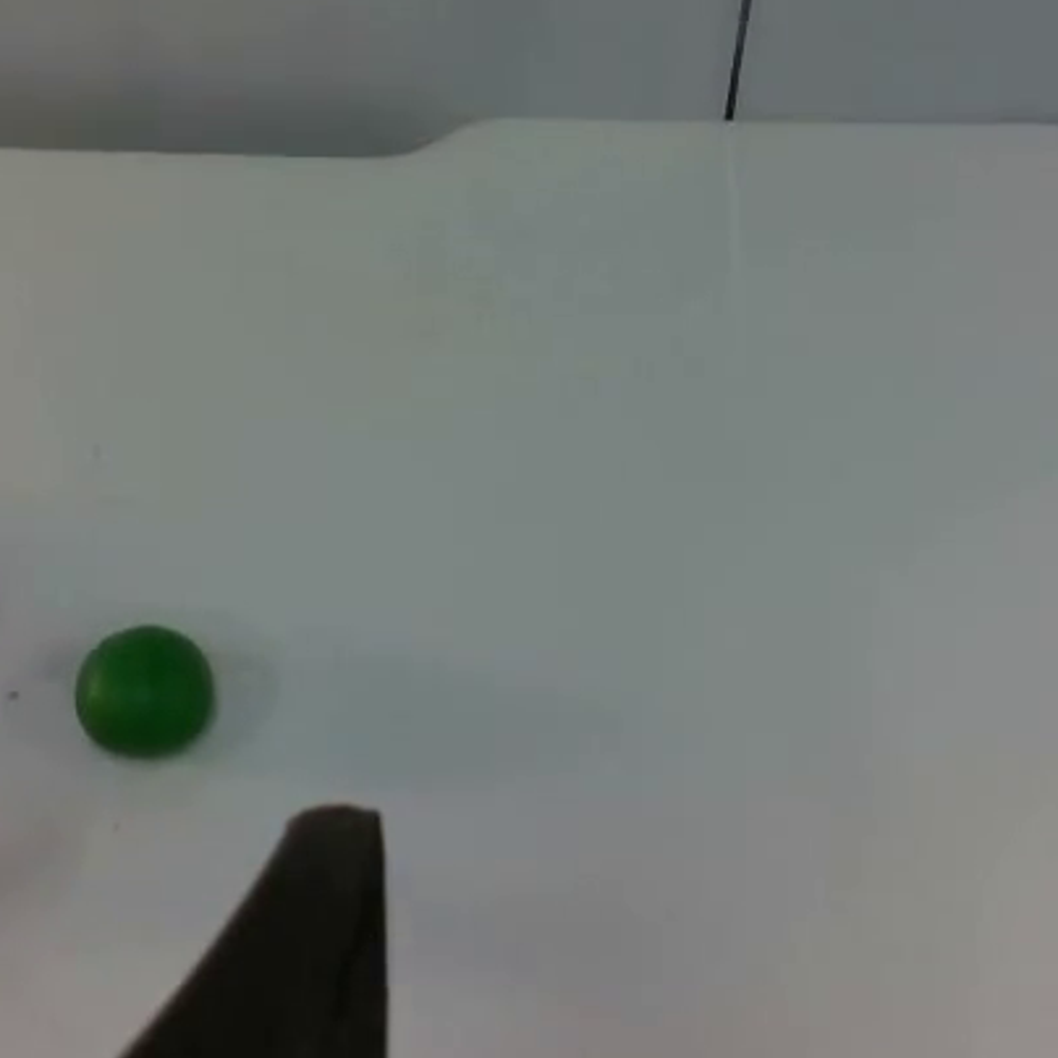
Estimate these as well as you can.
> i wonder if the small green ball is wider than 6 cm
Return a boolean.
False
